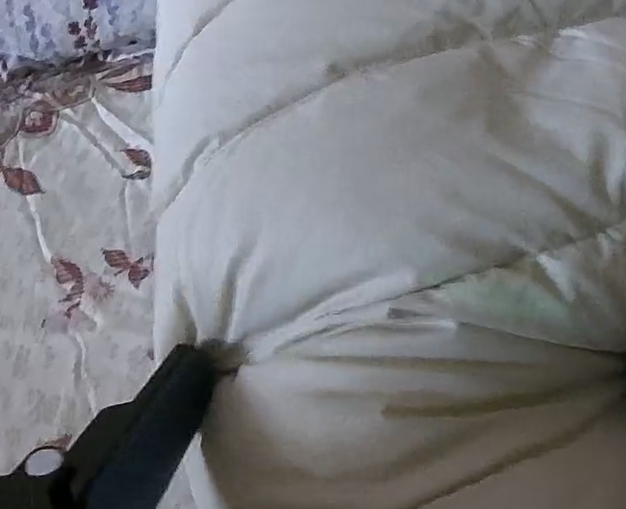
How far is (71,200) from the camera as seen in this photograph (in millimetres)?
225

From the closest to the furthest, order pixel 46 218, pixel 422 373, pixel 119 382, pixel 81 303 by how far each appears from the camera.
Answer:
pixel 422 373 → pixel 119 382 → pixel 81 303 → pixel 46 218

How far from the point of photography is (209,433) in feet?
0.353

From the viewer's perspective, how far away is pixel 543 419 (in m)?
0.084

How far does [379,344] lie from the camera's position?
0.288 ft

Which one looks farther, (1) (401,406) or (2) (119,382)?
(2) (119,382)

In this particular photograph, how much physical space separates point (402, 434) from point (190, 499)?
8.6 centimetres

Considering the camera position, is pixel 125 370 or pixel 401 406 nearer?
pixel 401 406

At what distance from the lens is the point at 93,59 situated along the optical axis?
28.6 cm

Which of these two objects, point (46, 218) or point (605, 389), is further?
point (46, 218)

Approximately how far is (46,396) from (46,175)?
119 mm

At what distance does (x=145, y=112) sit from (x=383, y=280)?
20.9 cm

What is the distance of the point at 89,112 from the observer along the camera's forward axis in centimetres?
26.3

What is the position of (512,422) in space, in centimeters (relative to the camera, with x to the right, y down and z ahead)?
(3.3, 3.0, 8.4)

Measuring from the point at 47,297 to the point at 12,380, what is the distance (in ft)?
0.123

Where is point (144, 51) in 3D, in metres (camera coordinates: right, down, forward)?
(-0.106, -0.117, 0.291)

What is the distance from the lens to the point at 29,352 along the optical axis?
0.177 metres

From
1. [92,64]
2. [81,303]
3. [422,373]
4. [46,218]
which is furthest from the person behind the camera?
[92,64]

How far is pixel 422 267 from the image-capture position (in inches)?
3.38

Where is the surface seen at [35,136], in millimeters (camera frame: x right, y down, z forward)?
(-154, -58, 257)

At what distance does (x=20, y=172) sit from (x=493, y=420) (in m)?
0.250

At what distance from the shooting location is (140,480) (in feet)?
0.279

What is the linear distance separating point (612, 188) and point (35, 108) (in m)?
0.295
